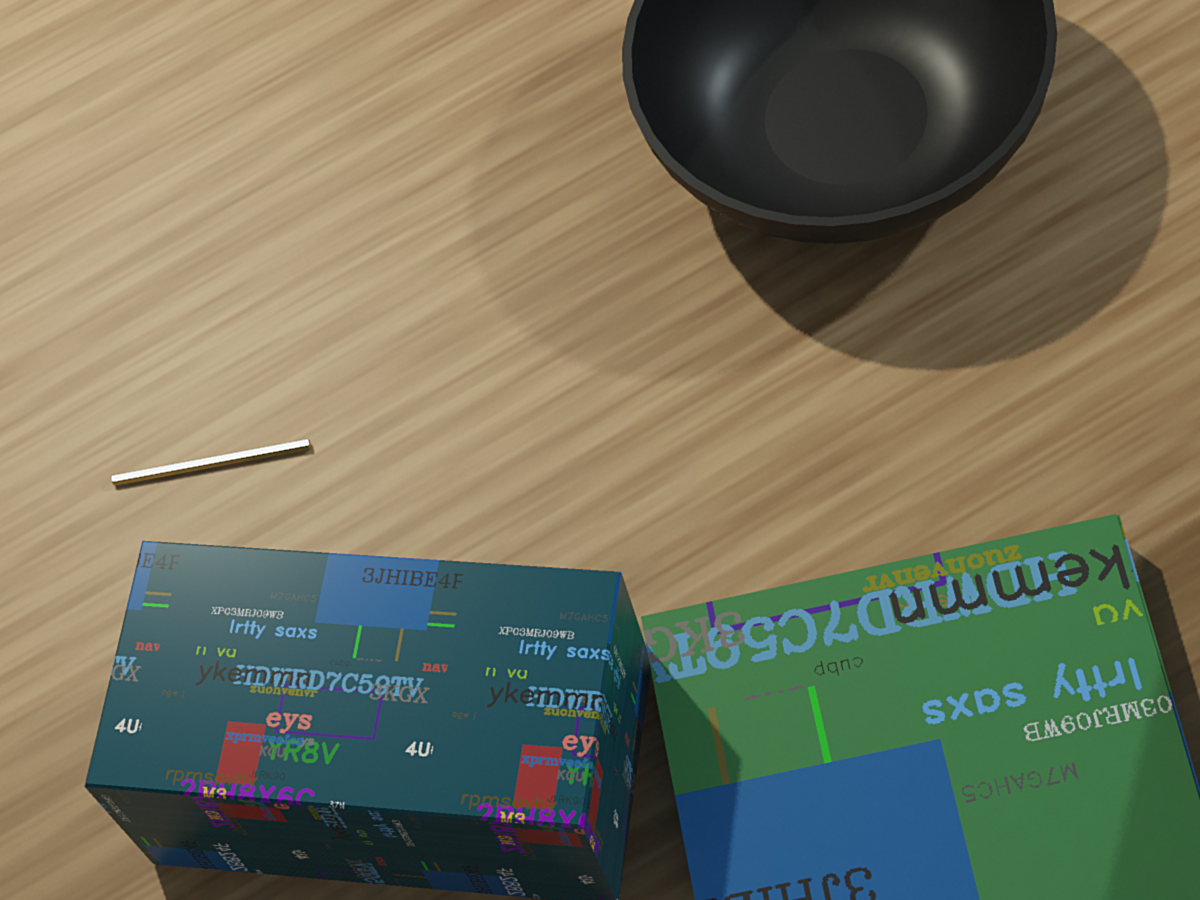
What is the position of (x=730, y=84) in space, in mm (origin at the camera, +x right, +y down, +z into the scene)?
(42, -118, 877)

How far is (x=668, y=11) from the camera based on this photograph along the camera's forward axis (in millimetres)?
864

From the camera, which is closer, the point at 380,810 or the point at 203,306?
the point at 380,810

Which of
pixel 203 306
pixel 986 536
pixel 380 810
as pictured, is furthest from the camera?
pixel 203 306

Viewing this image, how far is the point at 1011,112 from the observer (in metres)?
0.841

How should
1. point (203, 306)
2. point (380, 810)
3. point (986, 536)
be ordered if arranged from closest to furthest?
point (380, 810) → point (986, 536) → point (203, 306)

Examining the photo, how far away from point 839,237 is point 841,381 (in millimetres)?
46

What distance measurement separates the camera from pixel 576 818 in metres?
0.706

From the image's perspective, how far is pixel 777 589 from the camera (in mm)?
780

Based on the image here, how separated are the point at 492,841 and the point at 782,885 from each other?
8.1cm

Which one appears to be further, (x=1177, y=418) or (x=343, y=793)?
(x=1177, y=418)

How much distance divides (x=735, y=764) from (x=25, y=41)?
0.374m

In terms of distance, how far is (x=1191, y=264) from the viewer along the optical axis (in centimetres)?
82.9

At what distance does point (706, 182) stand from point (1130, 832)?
24.4 cm

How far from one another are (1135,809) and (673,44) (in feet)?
0.947

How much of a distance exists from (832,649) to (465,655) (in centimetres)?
10.9

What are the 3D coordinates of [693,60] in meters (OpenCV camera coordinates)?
(0.030, -0.125, 0.872)

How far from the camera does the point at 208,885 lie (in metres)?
0.782

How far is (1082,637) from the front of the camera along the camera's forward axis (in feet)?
2.493

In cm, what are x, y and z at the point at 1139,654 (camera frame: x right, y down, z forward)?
(15.0, 5.7, 75.5)

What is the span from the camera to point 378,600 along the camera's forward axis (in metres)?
0.743

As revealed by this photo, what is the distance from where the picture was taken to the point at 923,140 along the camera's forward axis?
85.9 cm
